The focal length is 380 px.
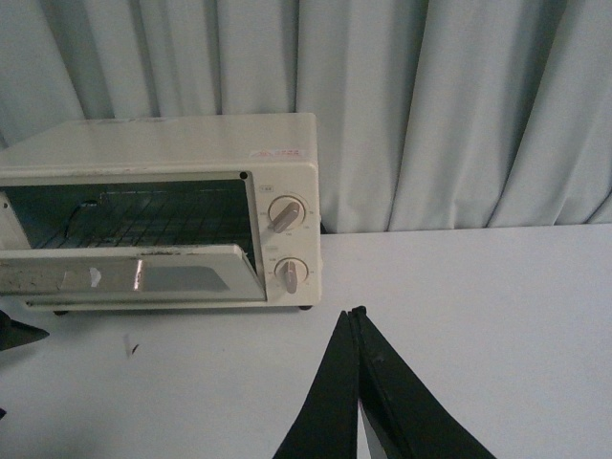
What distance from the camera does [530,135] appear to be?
0.523 m

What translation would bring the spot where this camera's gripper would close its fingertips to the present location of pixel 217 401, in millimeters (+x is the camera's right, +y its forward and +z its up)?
(-94, 269, -140)

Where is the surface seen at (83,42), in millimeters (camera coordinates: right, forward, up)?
(-283, 479, 244)

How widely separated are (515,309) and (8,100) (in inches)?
28.20

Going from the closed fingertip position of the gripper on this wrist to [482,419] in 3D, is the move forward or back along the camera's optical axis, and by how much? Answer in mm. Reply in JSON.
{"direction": "forward", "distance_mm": 247}

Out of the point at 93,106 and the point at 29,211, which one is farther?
the point at 93,106

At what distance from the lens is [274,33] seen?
1.517ft

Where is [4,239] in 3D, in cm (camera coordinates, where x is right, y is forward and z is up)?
(-30.6, 38.2, -0.6)

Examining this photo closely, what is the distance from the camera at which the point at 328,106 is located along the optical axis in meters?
0.504

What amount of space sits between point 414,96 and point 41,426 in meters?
0.546

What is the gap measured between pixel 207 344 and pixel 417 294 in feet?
0.895

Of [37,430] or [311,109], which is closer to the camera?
[37,430]

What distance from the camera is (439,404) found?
67mm

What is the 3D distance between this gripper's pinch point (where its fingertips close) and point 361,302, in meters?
0.399

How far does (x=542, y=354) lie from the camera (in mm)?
407

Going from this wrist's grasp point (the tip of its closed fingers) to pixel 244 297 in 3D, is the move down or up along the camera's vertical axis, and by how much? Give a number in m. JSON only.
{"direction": "down", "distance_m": 0.048}

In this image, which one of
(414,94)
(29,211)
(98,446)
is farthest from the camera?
(414,94)

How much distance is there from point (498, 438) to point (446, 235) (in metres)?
0.350

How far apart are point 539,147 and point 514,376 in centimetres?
32.6

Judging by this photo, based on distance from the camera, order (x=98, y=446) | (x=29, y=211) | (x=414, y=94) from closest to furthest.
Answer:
(x=98, y=446) → (x=29, y=211) → (x=414, y=94)

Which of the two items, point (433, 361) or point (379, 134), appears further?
point (379, 134)

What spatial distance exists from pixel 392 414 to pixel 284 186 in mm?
306

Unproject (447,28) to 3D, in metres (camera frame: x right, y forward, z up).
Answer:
(0.166, 0.445, 0.243)

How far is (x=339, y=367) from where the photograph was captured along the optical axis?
76 millimetres

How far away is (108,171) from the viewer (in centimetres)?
35.6

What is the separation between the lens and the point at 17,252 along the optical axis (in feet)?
0.978

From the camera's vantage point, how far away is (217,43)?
47.2 cm
